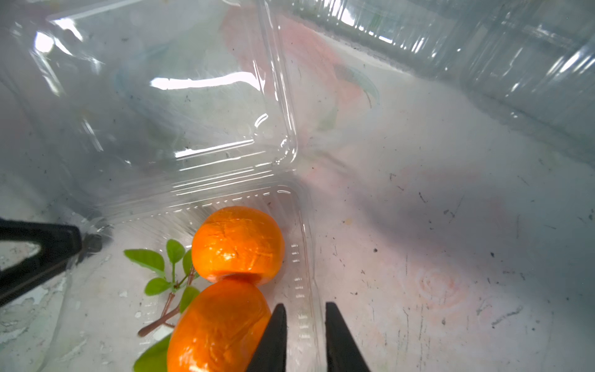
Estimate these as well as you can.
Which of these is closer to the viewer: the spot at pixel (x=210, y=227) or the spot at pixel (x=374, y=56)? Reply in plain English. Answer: The nearer one is the spot at pixel (x=210, y=227).
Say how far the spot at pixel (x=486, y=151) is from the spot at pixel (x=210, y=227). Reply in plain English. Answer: Estimated: 240 millimetres.
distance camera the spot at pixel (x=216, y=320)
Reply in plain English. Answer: It's roughly 117 millimetres from the lens.
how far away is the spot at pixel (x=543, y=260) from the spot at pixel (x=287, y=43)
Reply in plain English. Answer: Just about 294 millimetres.
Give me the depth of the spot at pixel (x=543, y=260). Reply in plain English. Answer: Looks like 172 millimetres.
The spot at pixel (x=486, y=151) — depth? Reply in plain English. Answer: Somewhere near 187 millimetres.
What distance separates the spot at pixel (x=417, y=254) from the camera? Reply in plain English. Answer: Somewhere near 181 millimetres.
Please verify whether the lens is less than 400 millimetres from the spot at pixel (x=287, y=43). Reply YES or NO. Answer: YES
